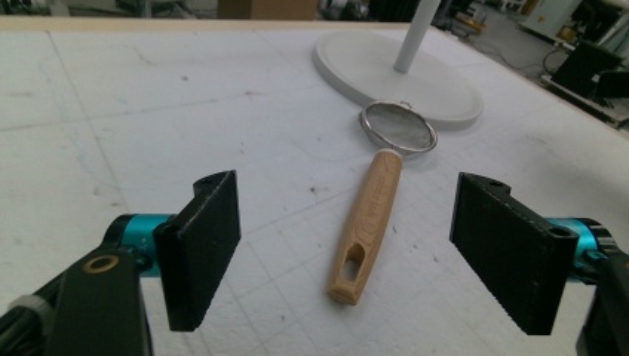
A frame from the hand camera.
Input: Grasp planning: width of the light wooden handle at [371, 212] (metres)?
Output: 0.023
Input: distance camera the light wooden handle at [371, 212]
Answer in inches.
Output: 7.6
